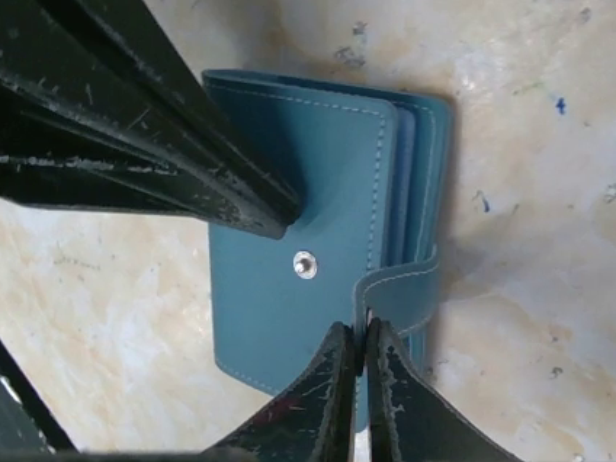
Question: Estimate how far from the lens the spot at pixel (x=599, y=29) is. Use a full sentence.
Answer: The distance from the camera to the spot at pixel (x=599, y=29) is 0.144 meters.

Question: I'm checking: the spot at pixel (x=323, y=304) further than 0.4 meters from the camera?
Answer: No

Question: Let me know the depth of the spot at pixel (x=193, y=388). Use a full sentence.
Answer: The scene depth at the spot at pixel (x=193, y=388) is 0.274 meters.

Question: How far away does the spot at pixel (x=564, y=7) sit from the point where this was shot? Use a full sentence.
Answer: Measured from the camera, the spot at pixel (x=564, y=7) is 0.148 meters away.

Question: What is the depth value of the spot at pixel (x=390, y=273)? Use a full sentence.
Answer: From where the picture was taken, the spot at pixel (x=390, y=273) is about 0.161 meters away.

